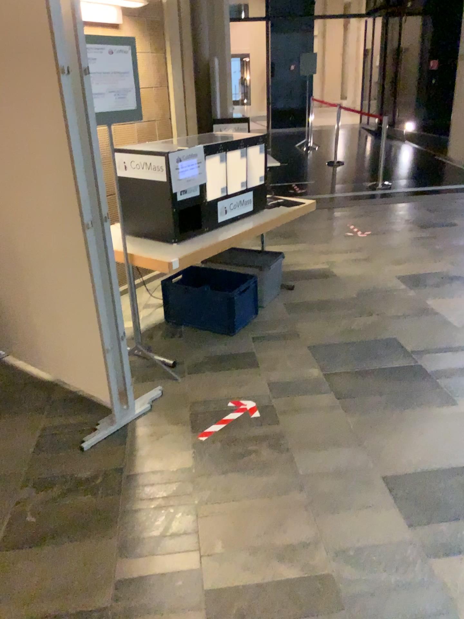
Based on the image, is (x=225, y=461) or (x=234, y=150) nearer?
(x=225, y=461)

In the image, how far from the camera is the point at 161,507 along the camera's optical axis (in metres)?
2.08

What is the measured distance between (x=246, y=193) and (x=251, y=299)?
28.9 inches

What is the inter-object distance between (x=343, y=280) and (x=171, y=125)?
1994 millimetres

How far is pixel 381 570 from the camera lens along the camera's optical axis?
177 centimetres

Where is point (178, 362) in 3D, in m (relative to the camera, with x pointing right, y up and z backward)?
(-0.32, -0.37, -3.18)

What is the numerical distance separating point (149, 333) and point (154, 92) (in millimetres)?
2100

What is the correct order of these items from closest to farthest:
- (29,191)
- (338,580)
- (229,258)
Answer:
1. (338,580)
2. (29,191)
3. (229,258)

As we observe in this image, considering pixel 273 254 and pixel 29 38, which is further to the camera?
pixel 273 254

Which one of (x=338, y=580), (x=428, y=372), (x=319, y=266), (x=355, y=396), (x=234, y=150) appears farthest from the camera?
(x=319, y=266)

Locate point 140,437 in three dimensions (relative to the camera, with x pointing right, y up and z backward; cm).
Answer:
(-44, -66, -251)

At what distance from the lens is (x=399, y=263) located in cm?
470

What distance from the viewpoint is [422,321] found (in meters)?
3.58

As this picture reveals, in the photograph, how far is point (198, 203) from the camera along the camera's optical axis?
311 cm

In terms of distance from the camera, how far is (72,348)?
261cm

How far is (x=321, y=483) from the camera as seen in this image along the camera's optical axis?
85.5 inches

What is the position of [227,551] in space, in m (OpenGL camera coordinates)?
(-0.01, -0.91, -1.88)

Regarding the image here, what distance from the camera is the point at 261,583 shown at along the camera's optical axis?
1.75 meters

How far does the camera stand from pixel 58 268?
2.44 metres

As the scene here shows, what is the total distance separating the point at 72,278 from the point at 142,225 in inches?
31.4

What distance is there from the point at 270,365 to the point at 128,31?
106 inches

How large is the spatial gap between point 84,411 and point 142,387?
0.35 meters

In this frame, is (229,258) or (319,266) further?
(319,266)
